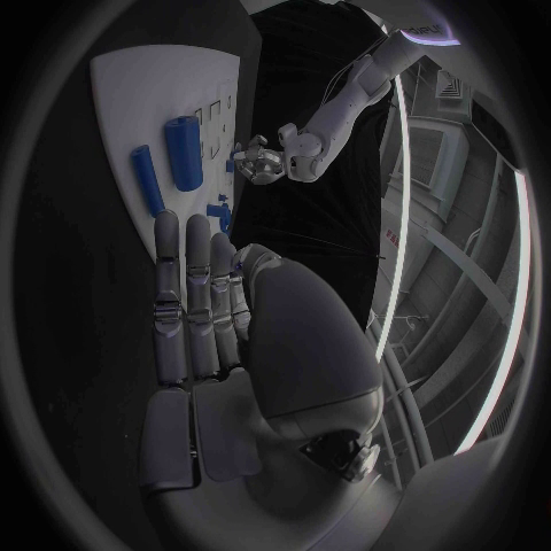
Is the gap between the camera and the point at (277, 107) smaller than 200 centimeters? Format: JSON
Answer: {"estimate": true}
